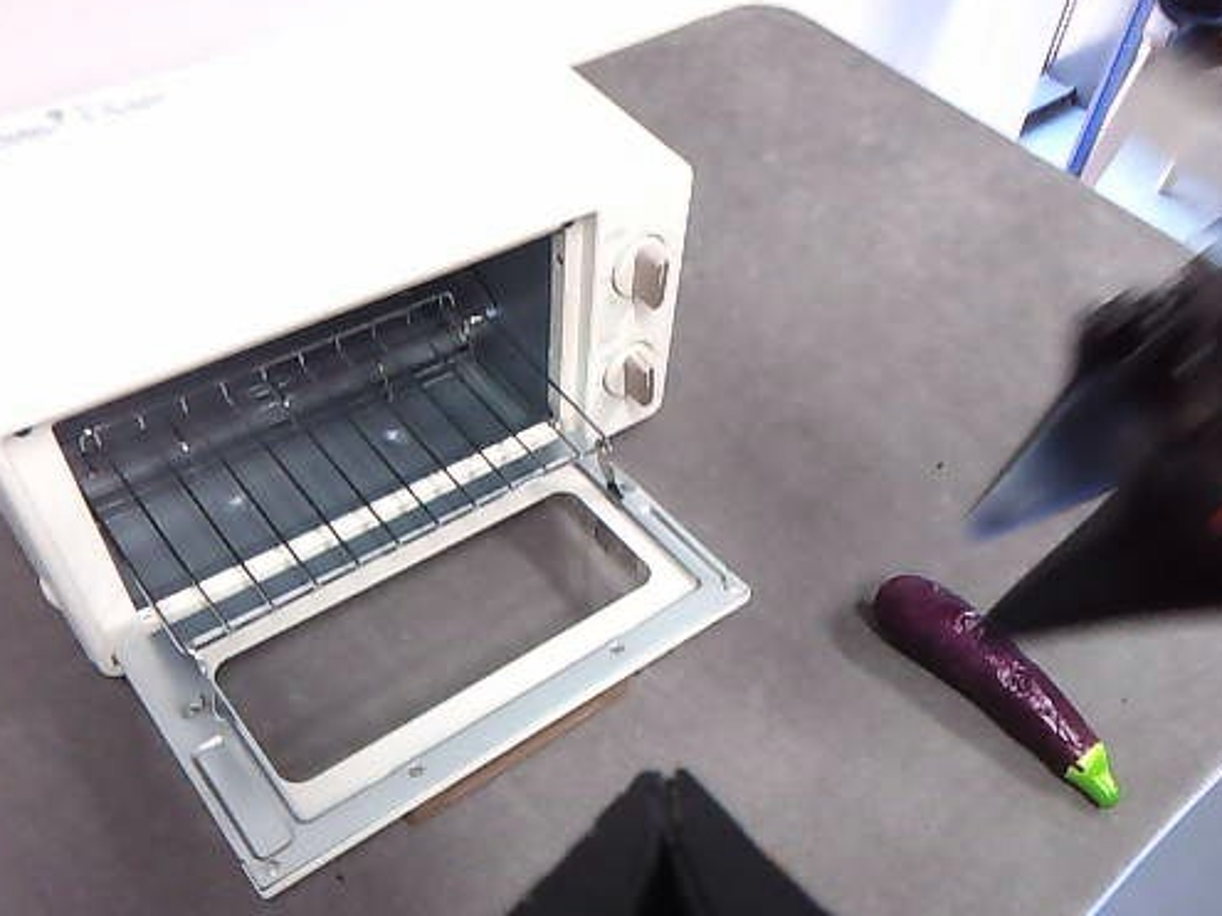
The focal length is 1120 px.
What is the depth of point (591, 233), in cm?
56.8
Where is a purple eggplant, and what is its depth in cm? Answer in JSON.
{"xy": [996, 687], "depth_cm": 62.9}
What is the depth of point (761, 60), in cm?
106.3
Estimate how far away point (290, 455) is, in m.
0.670
